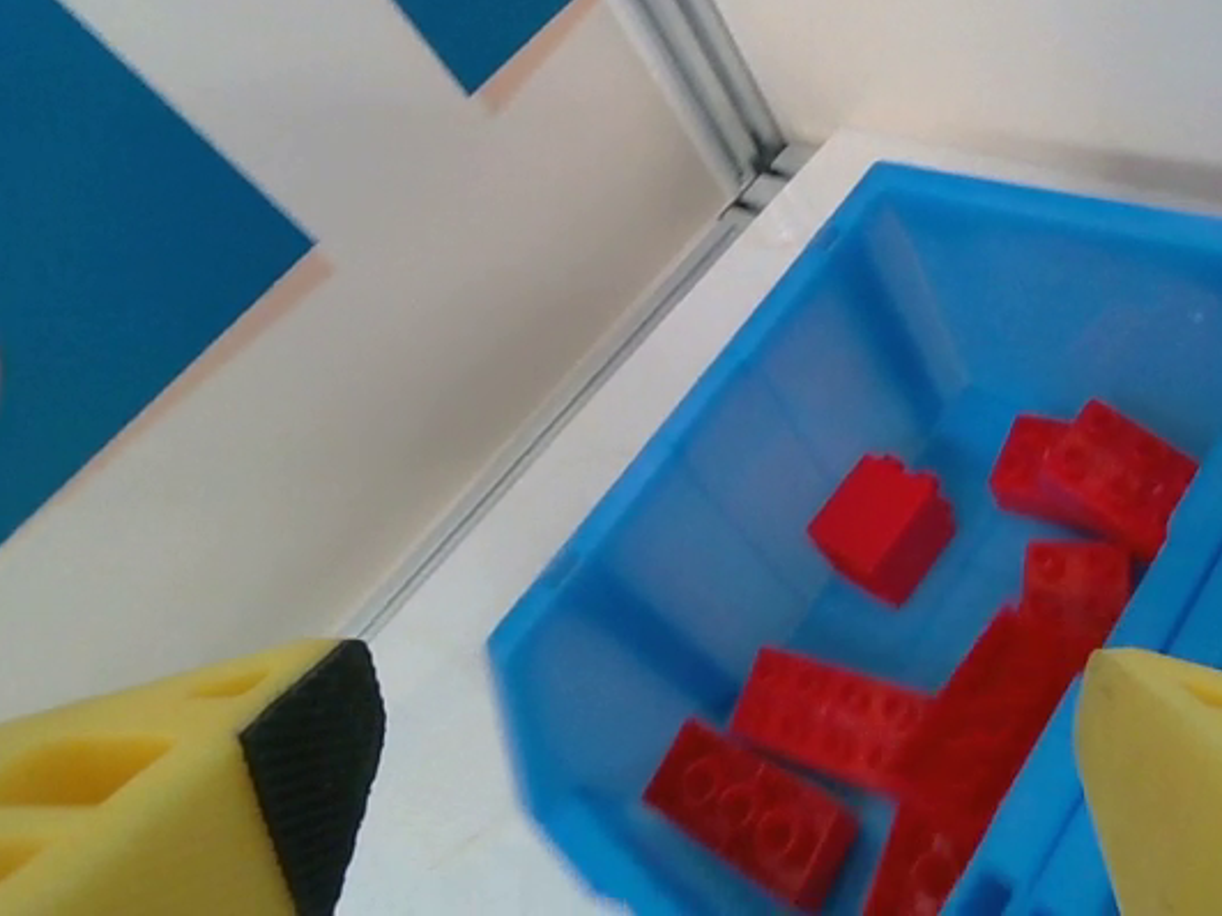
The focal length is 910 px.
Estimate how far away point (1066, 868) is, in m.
0.162
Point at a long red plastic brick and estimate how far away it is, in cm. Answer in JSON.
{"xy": [769, 822], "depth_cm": 27.6}
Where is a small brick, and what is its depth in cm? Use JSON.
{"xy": [887, 523], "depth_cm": 31.4}
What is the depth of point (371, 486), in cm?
51.3
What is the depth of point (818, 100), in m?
0.522
